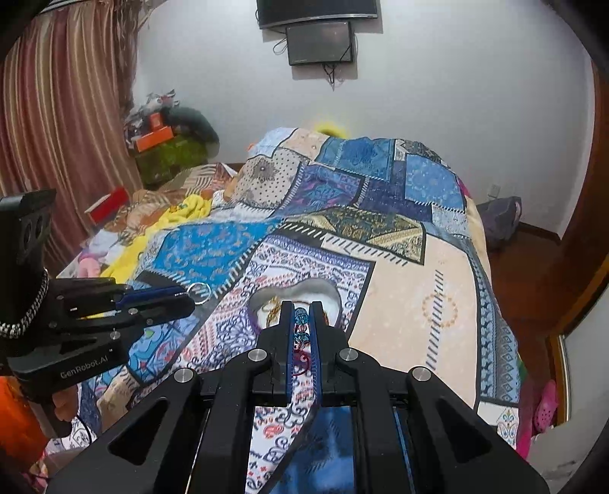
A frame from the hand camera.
(1) How far does pixel column 111, row 359 sit from pixel column 156, row 129?
A: 295.0 centimetres
B: 171.9 centimetres
Solution: B: 171.9 centimetres
(2) distance camera pixel column 412, row 315
A: 37.7 centimetres
B: 25.6 centimetres
Solution: B: 25.6 centimetres
(3) depth from camera for pixel column 310, row 55
A: 219.4 centimetres
B: 1025.3 centimetres
C: 474.3 centimetres
D: 101.5 centimetres
Solution: D: 101.5 centimetres
(4) distance camera pixel column 158, row 75
A: 90.5 centimetres
B: 138.7 centimetres
Solution: B: 138.7 centimetres
(5) Pixel column 111, row 359 vs pixel column 176, row 358: is the first one nearer the camera?
A: Yes
B: No
Solution: A: Yes
(6) Can you measure pixel column 412, row 315 to pixel column 251, row 317?
A: 6.9 centimetres
B: 19.0 centimetres
C: 11.5 centimetres
Solution: B: 19.0 centimetres
(7) What is the depth value of pixel column 156, row 129?
A: 227.9 centimetres
B: 125.7 centimetres
Solution: B: 125.7 centimetres
